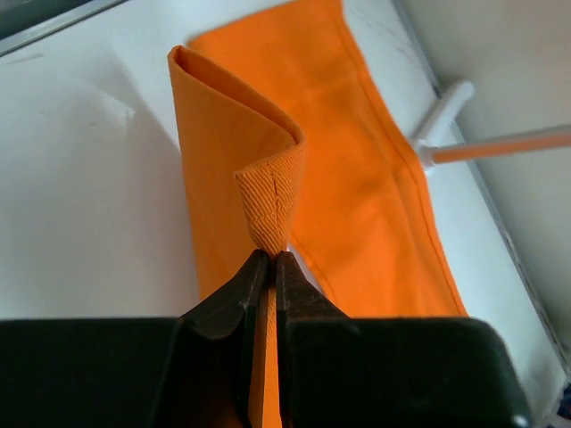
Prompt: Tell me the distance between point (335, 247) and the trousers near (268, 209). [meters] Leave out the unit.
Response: 0.293

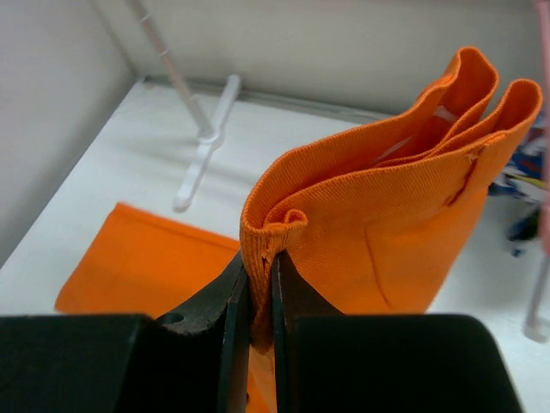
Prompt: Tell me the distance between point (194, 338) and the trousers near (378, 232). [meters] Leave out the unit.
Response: 0.144

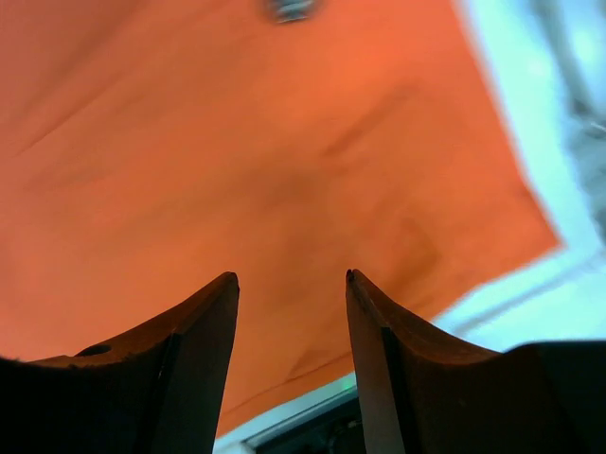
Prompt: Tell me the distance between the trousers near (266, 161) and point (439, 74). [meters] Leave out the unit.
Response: 0.099

